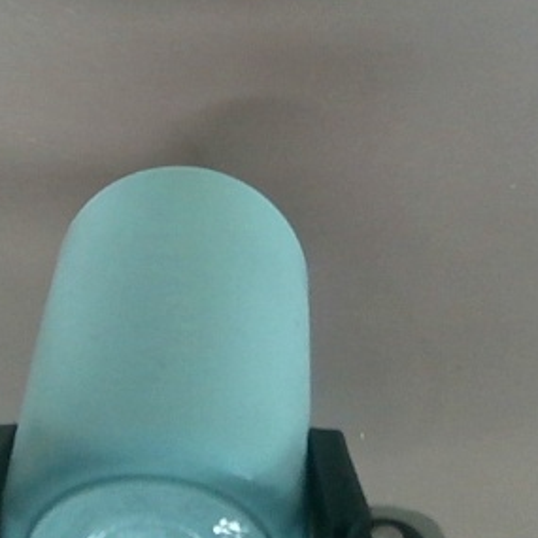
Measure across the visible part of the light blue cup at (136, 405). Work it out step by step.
Physical size ≈ 5.5 cm
Opposite edges: (25, 402), (308, 410)
Size in the image = √((308 - 25)² + (410 - 402)²) = 283 px
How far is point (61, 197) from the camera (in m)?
0.310
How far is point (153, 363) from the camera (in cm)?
13.4
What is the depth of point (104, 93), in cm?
28.9
